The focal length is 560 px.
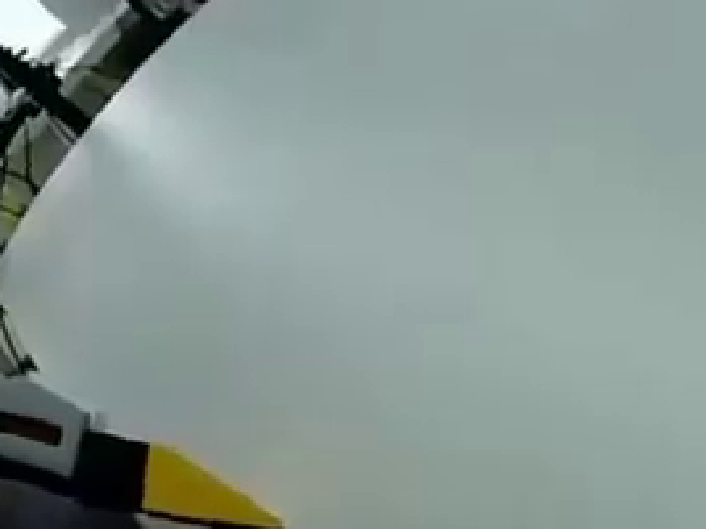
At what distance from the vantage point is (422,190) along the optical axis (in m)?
0.242

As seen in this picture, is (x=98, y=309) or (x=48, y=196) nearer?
(x=98, y=309)

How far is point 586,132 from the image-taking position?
8.37 inches

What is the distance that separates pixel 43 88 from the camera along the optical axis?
72.4 centimetres

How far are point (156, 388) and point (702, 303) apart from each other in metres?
0.251

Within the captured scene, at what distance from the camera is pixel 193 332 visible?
0.281m

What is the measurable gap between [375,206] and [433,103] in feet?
0.230

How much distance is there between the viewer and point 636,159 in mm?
191

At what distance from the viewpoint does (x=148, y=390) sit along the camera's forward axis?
278mm

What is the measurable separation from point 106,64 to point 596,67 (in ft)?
6.298

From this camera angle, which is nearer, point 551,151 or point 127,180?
point 551,151

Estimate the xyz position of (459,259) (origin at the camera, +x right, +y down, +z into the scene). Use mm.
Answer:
(40, -2, 207)

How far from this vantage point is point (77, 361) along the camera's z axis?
0.350 metres

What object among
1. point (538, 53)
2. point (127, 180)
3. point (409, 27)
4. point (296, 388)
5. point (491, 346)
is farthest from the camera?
point (127, 180)

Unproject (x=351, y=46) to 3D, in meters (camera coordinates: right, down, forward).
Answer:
(-0.007, -0.158, 0.379)

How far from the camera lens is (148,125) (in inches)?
21.37

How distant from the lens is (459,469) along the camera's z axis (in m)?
0.158

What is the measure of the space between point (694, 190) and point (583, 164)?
0.046 m

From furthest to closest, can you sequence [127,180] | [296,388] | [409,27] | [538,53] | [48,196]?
1. [48,196]
2. [127,180]
3. [409,27]
4. [538,53]
5. [296,388]

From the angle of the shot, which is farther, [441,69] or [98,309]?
[98,309]

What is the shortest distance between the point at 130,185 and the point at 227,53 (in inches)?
6.69

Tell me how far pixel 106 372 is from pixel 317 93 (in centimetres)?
21.7

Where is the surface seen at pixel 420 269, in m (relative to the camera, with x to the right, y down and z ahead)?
(0.026, 0.002, 0.215)
